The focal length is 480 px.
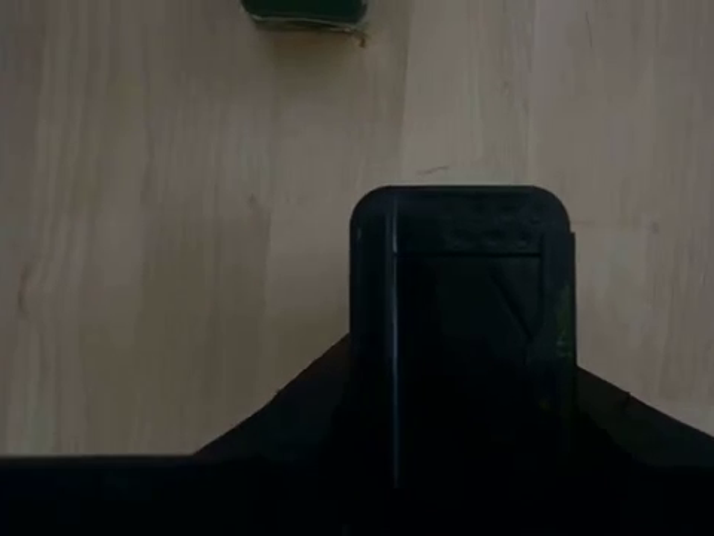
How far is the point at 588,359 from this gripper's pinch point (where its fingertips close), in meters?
0.076

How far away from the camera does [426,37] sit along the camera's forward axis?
0.537 feet

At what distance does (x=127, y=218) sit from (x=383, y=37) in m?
0.107

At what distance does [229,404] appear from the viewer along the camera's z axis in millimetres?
164

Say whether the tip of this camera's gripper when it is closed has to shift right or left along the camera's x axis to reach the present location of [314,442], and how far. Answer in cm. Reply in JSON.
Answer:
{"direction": "left", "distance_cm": 2.4}

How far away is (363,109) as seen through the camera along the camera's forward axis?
0.540 feet

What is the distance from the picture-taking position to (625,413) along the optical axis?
0.065 meters

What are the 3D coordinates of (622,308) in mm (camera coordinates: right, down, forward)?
(89, 14, 155)

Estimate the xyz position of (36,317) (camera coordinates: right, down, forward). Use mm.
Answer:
(-109, 17, 171)

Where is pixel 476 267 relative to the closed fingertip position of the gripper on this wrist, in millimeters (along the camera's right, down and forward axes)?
(0, -20, -35)

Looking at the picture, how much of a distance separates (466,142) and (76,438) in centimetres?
16.5

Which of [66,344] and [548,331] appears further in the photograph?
[66,344]

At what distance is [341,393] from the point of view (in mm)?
74

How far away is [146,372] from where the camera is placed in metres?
0.167

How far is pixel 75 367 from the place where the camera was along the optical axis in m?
0.169

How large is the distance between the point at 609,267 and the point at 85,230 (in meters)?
0.178

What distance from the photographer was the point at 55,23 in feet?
0.576

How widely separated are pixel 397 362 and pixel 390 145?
0.348 feet

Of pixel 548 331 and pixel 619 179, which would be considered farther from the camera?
pixel 619 179

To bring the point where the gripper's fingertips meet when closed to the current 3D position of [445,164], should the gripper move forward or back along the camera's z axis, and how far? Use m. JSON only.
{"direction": "forward", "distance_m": 0.053}

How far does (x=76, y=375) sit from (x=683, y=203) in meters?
0.214

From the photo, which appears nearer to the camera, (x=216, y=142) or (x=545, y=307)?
(x=545, y=307)

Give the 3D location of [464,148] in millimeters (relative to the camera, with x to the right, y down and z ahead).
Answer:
(37, -40, 161)

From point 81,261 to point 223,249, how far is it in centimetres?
4.9

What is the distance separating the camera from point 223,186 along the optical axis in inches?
6.60
